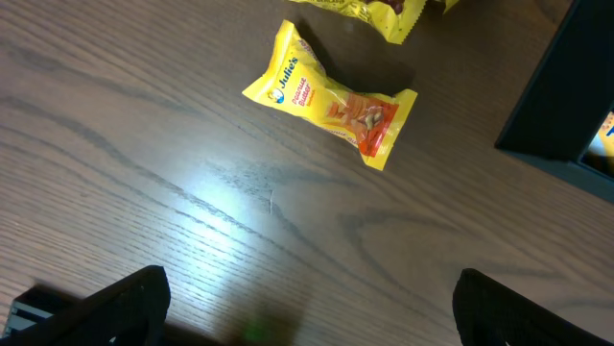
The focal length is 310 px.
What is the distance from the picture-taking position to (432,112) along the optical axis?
26.0cm

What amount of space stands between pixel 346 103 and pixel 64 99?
228mm

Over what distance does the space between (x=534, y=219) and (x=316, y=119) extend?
0.721 ft

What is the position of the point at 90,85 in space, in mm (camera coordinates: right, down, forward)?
(-177, -72, 249)

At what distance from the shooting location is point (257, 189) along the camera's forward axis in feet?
0.878

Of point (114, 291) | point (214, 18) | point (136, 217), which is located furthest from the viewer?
point (136, 217)

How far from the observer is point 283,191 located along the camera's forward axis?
26.9 cm

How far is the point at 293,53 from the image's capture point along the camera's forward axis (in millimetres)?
219

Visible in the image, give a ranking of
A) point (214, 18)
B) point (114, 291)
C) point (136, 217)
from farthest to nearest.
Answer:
point (136, 217), point (214, 18), point (114, 291)

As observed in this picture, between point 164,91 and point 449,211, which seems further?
point 449,211

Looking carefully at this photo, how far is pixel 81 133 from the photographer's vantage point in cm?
25.5

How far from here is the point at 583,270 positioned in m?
0.289

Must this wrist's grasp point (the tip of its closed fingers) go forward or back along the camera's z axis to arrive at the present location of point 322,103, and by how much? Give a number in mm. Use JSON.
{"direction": "forward", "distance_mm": 126}

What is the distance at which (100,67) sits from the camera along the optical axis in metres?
0.247

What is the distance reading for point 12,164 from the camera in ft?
0.847

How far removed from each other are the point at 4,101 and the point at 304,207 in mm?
259

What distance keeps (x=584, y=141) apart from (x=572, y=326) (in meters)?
0.179

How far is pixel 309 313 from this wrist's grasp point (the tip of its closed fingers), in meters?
0.216

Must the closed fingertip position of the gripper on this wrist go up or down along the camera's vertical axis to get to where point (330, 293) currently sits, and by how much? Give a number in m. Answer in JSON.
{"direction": "down", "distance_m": 0.076}

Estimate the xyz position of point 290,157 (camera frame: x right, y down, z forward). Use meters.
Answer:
(-0.016, -0.014, 0.264)

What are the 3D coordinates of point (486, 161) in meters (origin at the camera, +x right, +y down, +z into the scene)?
(0.154, -0.010, 0.269)

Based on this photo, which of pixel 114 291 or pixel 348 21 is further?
pixel 348 21

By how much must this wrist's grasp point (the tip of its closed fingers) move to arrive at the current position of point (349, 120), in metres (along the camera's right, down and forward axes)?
(0.031, -0.073, 0.133)

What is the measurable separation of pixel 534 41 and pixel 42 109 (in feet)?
1.334

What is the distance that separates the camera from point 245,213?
27.1 cm

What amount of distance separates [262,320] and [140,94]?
0.224 meters

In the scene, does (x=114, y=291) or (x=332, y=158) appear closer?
(x=114, y=291)
